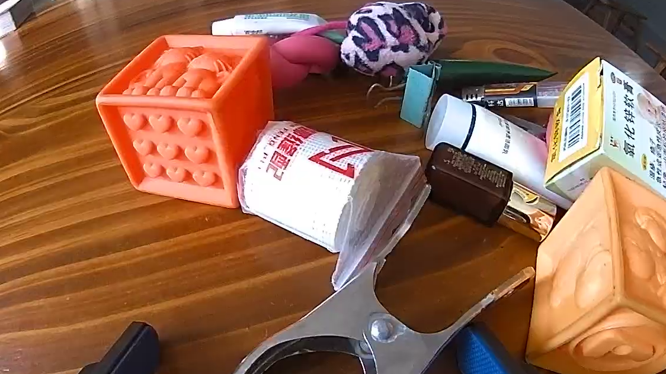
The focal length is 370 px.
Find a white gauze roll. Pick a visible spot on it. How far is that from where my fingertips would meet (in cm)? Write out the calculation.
Where the fingertips would meet: at (306, 314), depth ≈ 13.1 cm
White gauze roll: at (313, 181), depth ≈ 11.9 cm
Ahead = object depth − fingertip depth = 11.9 − 13.1 = -1.2 cm
Right of the fingertips ≈ 0.3 cm
Down from the fingertips ≈ -4.7 cm
Straight-line distance = √(ahead² + right² + down²) = √((-1.2)² + 0.3² + (-4.7)²) = 4.9 cm
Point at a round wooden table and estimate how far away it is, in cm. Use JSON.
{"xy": [5, 217], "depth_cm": 15.0}
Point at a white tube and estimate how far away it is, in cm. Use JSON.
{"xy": [490, 139], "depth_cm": 14.7}
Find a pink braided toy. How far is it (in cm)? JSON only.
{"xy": [302, 57], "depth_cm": 17.9}
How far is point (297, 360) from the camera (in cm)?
11.5
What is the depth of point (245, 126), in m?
0.137
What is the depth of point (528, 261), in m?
0.137
